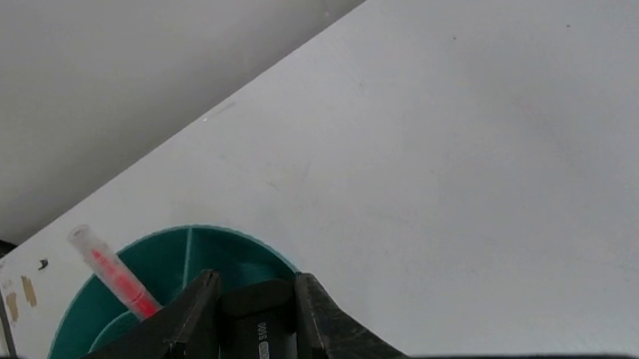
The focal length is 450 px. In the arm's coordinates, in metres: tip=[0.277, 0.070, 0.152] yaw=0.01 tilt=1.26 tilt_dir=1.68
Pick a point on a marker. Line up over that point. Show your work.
Marker: at (258, 343)
Where the gripper would land: (259, 278)
Gap right in the image ≈ 0.001 m
Gap up in the image ≈ -0.022 m
Image right, in the arm's axes = (cos(yaw), sin(yaw)) = (cos(0.01), sin(0.01)) = (1.000, 0.010)
Image up, in the arm's axes = (-sin(yaw), cos(yaw)) = (-0.010, 1.000)
Move = gap right × image right + gap up × image up = 0.001 × (1.000, 0.010) + (-0.022) × (-0.010, 1.000) = (0.001, -0.022) m
New position = tip + move = (0.277, 0.070) + (0.001, -0.022) = (0.278, 0.048) m
Distance to move = √(0.001² + (-0.022)²) = 0.022 m
Lined up before moving (within 0.02 m)? 0.022 ≥ 0.02, so no
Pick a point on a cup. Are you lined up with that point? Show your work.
Cup: at (194, 242)
Where the gripper would land: (259, 278)
Gap right in the image ≈ -0.050 m
Gap up in the image ≈ 0.032 m
Image right, in the arm's axes = (cos(yaw), sin(yaw)) = (cos(0.01), sin(0.01)) = (1.000, 0.010)
Image up, in the arm's axes = (-sin(yaw), cos(yaw)) = (-0.010, 1.000)
Move = gap right × image right + gap up × image up = -0.050 × (1.000, 0.010) + 0.032 × (-0.010, 1.000) = (-0.050, 0.032) m
New position = tip + move = (0.277, 0.070) + (-0.050, 0.032) = (0.227, 0.102) m
Distance to move = √((-0.050)² + 0.032²) = 0.059 m
Lined up (within 0.02 m)? 0.059 ≥ 0.02, so no
